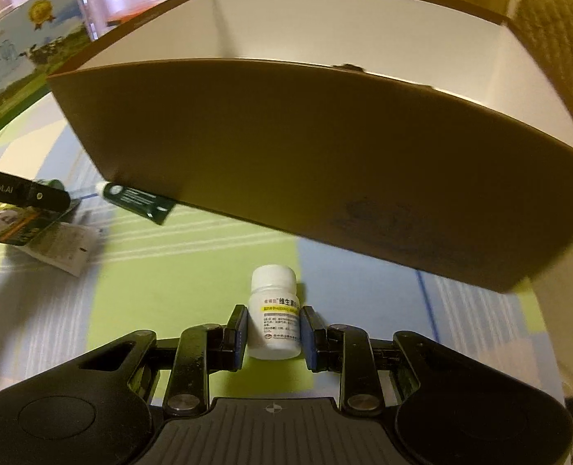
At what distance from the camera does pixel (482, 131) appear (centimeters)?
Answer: 9.2
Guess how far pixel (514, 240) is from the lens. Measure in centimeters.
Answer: 12.6
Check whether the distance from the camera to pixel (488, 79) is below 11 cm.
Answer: nope
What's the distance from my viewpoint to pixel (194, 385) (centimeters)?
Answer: 6.2
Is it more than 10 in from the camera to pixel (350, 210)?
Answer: nope
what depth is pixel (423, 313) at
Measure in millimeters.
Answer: 165
